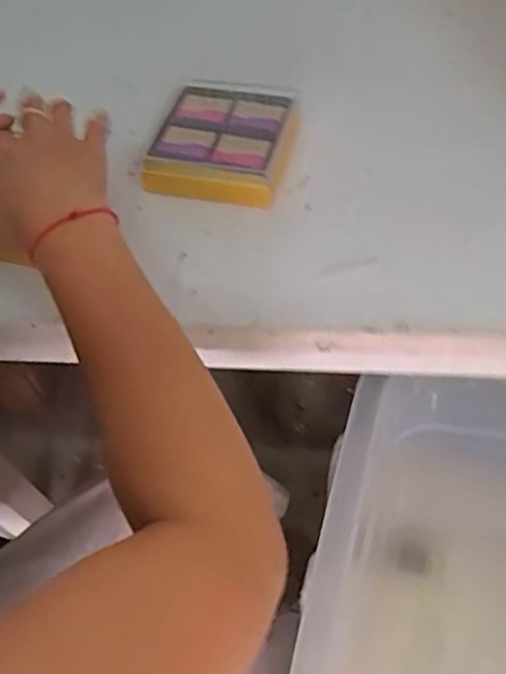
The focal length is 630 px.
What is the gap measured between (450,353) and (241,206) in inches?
7.40

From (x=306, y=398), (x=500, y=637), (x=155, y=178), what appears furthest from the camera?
(x=306, y=398)

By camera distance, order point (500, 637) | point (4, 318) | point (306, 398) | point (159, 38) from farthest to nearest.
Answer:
point (306, 398) > point (159, 38) > point (500, 637) > point (4, 318)

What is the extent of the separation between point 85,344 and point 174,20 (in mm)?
746

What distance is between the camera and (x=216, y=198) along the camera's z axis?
474mm

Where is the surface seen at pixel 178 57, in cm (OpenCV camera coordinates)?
(-11.3, -42.5, 93.7)

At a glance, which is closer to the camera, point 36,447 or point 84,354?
point 84,354

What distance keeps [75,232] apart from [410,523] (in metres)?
0.550

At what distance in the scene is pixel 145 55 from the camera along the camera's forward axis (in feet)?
3.118

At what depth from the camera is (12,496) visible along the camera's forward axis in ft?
2.704

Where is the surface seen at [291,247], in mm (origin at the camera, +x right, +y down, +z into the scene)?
(29, -67, 463)

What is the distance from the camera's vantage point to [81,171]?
0.396m

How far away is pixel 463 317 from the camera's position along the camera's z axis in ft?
1.337

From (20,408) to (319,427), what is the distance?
580mm

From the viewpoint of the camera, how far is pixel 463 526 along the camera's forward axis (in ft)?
2.432

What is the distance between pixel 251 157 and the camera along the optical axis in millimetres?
465

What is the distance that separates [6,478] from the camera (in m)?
0.808

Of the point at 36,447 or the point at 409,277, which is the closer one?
the point at 409,277

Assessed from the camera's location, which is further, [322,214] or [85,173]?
[322,214]

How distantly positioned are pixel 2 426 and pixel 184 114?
88.8 cm

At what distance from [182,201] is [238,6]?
1.711ft

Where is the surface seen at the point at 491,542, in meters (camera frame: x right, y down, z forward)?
(0.275, 0.237, 0.732)

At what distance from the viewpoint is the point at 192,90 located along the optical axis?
511mm
